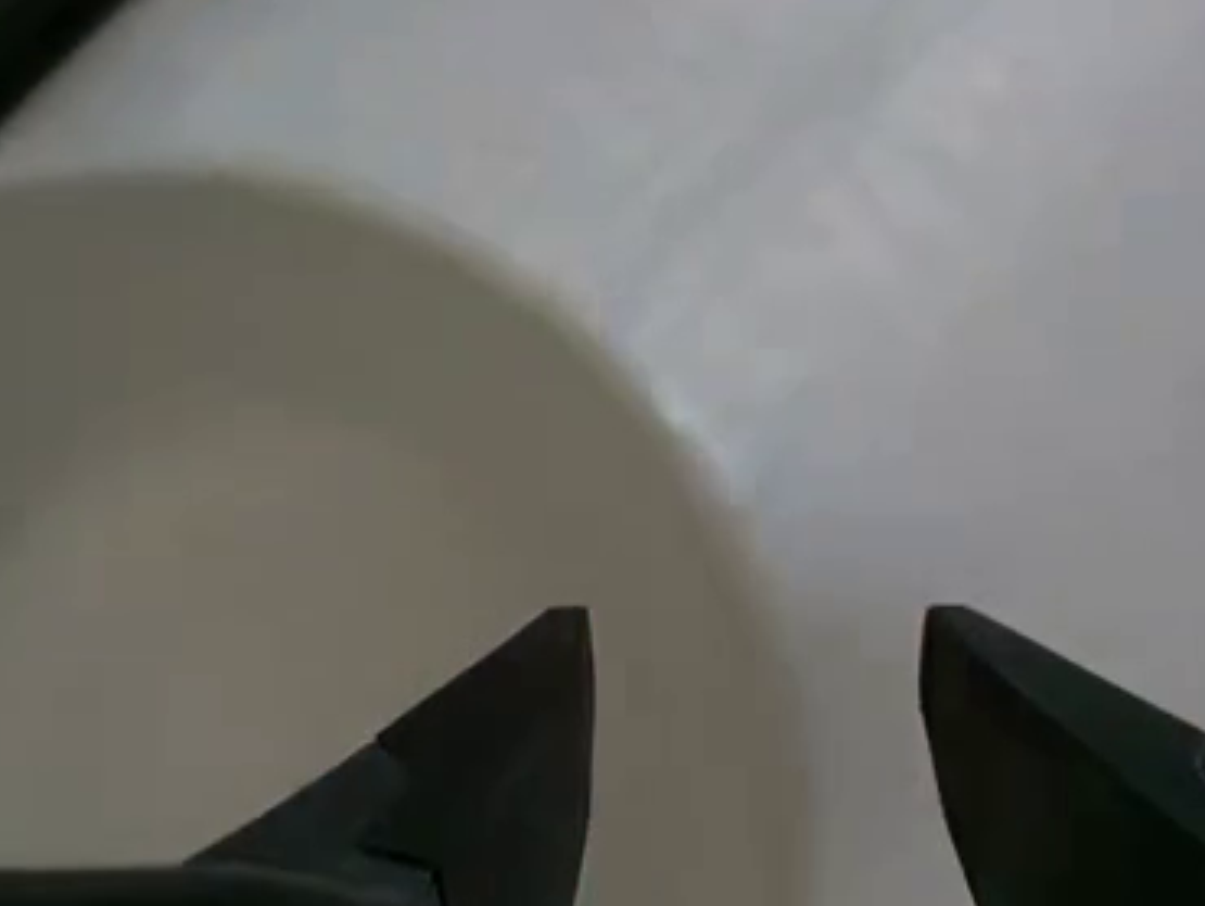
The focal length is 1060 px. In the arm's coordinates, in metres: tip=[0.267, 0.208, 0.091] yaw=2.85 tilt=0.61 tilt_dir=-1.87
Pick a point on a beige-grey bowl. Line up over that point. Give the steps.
Beige-grey bowl: pixel (102, 598)
Going straight down, the gripper lands at: (718, 704)
Error right in the picture: about -0.114 m
Error up in the picture: about 0.019 m
Picture right, in the arm's axes = (cos(yaw), sin(yaw)) = (cos(2.85), sin(2.85)) = (-0.958, 0.287)
Picture up, in the arm's axes = (-sin(yaw), cos(yaw)) = (-0.287, -0.958)
Move = error right * picture right + error up * picture up = -0.114 * (-0.958, 0.287) + 0.019 * (-0.287, -0.958) = (0.104, -0.051) m
Goal = tip + move = (0.267, 0.208) + (0.104, -0.051) = (0.371, 0.157) m
Distance to move = sqrt(0.104^2 + (-0.051)^2) = 0.116 m
Lined up already (within 0.02 m)? 0.116 >= 0.02, so no
